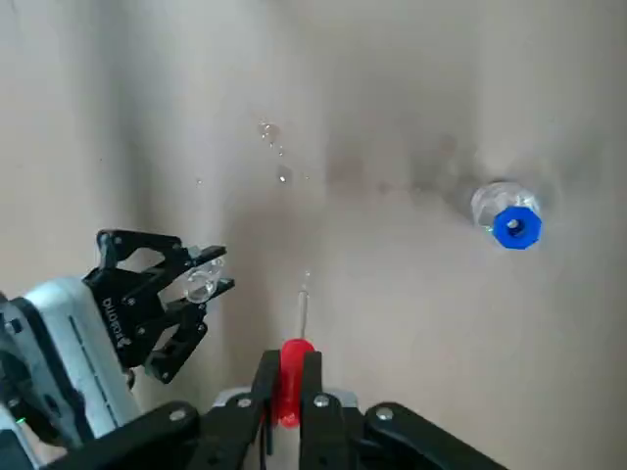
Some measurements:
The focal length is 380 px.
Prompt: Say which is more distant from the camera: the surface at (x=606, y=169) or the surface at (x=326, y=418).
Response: the surface at (x=606, y=169)

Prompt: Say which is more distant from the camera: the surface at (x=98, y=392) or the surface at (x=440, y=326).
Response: the surface at (x=440, y=326)

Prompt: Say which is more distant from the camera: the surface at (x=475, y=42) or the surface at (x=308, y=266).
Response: the surface at (x=308, y=266)

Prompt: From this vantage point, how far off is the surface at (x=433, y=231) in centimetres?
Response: 43.0 centimetres

